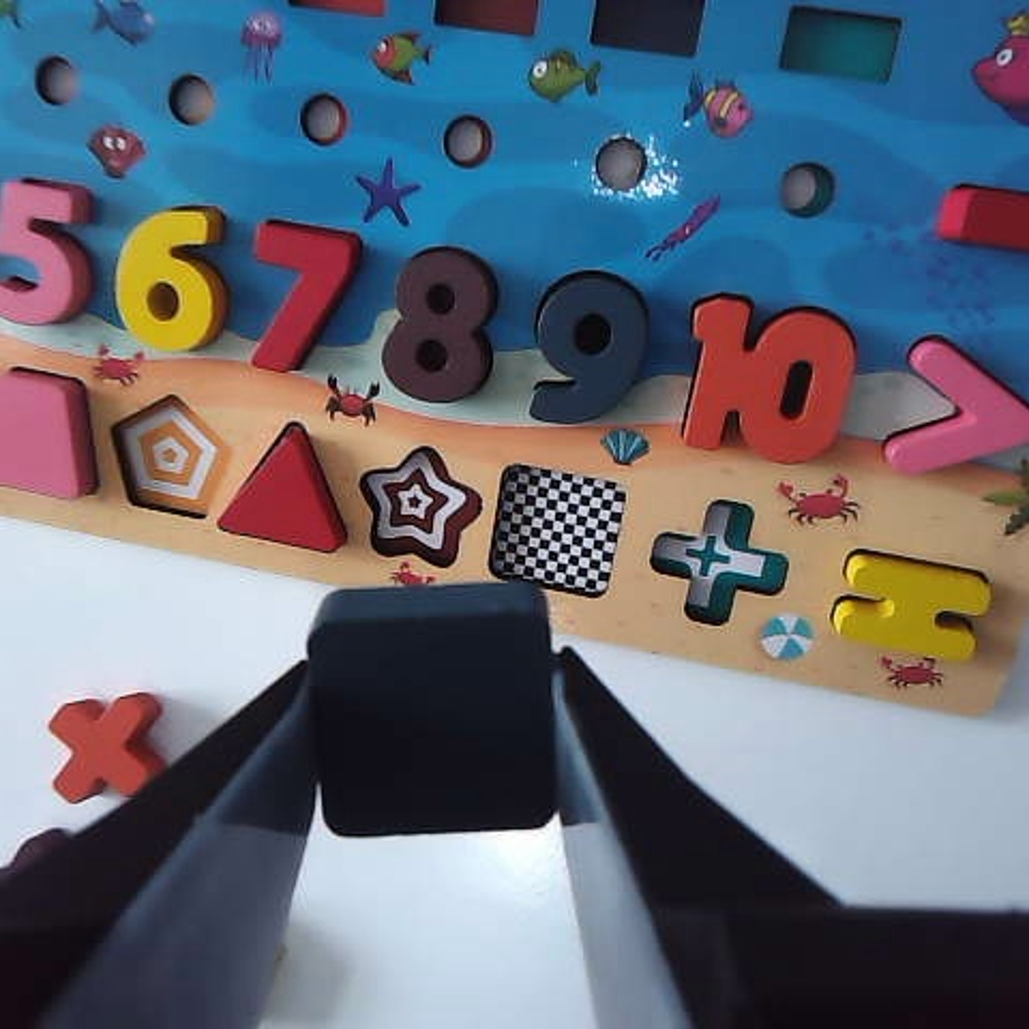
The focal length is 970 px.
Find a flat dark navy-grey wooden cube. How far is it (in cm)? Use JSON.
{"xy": [434, 708], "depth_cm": 11.2}
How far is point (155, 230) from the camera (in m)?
0.26
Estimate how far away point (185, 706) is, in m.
0.29
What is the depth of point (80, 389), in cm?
27.8
